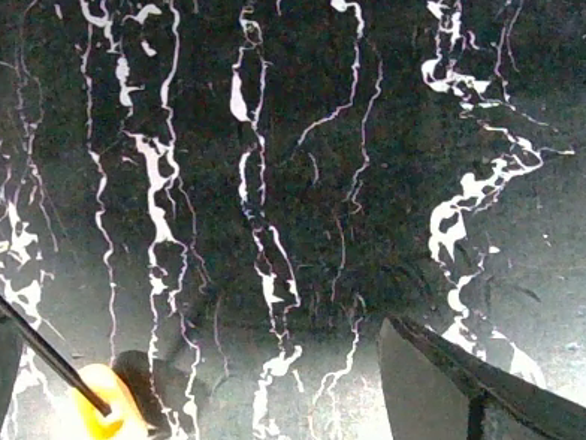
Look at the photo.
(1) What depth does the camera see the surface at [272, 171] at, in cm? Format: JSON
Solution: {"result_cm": 33.7}
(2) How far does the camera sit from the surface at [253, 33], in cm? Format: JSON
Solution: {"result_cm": 34.5}
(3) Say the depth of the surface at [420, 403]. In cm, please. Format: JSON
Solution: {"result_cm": 11.9}
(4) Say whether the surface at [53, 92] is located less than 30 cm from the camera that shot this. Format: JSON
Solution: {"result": false}
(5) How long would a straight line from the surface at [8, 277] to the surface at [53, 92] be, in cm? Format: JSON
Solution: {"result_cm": 11.7}
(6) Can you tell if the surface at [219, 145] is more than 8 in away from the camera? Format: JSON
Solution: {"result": true}
